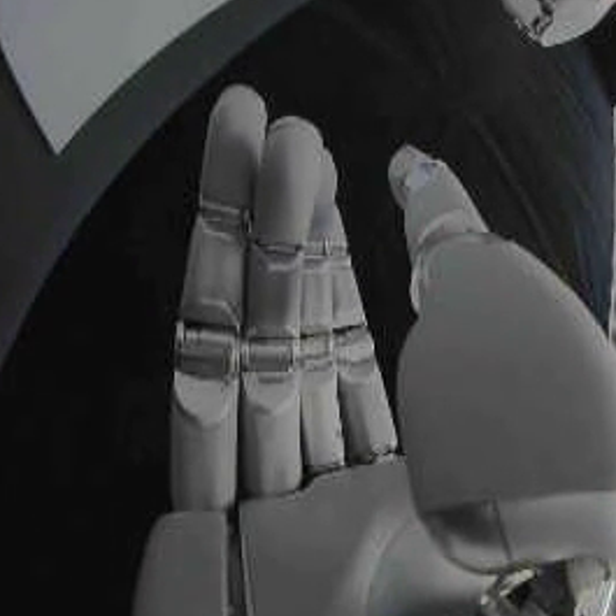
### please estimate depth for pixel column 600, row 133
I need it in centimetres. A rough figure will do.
142 cm

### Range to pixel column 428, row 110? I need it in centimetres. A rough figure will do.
78 cm

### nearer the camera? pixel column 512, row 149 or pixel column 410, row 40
pixel column 410, row 40

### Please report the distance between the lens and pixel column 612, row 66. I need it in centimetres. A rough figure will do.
145 cm

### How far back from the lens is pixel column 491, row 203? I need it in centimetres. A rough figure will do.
87 cm

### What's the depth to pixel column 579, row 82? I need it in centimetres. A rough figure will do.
133 cm

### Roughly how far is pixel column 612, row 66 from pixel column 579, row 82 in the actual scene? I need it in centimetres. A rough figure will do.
89 cm

